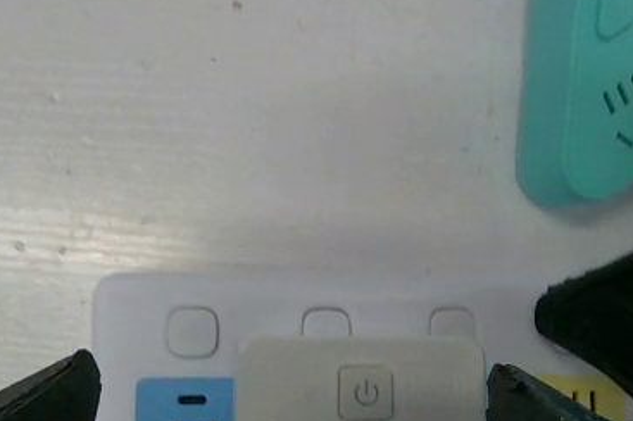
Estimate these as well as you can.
Before grasping the power strip at 169,333, does the gripper need to go left? Yes or no?
Yes
How far should the end effector advance along its axis to be level with the power strip at 169,333? Reply in plain English.
Along the gripper's pointing direction, the power strip at 169,333 lies ahead of the fingertips by 0.041 m.
